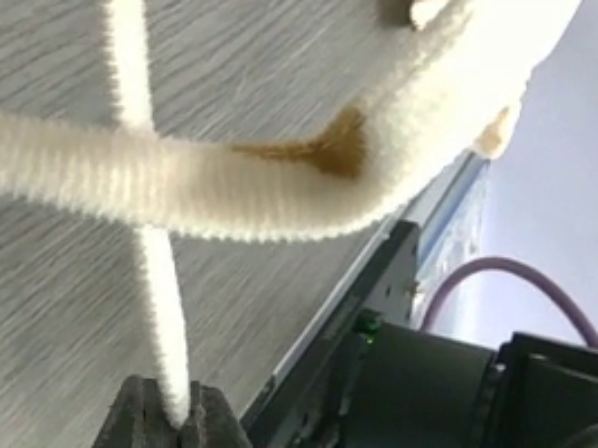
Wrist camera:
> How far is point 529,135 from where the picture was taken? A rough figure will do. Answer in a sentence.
The range from the camera to point 529,135 is 64 cm.
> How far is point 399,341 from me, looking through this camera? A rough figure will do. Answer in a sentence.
The image puts point 399,341 at a depth of 37 cm.
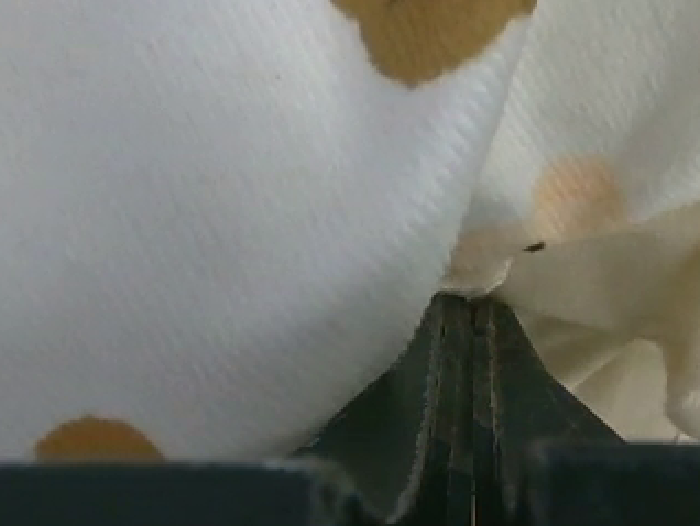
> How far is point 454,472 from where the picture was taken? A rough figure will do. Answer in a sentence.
The range from the camera to point 454,472 is 8 cm.
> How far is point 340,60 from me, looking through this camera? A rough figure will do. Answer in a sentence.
The image puts point 340,60 at a depth of 11 cm.
